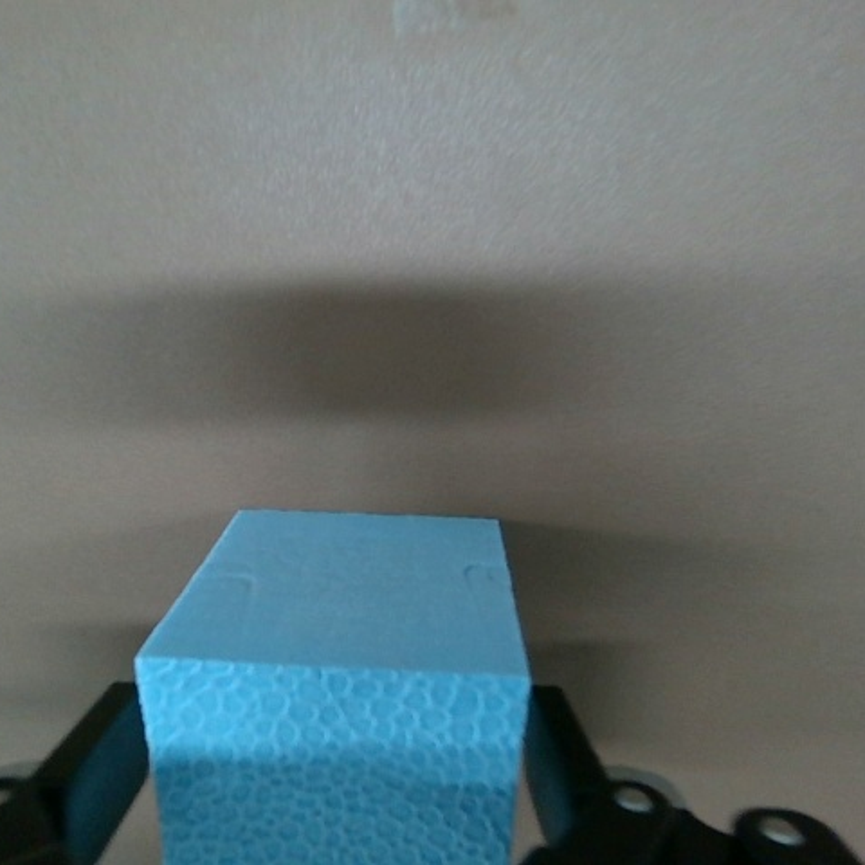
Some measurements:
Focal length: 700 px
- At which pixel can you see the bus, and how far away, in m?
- not in frame
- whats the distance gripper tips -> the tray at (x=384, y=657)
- not in view
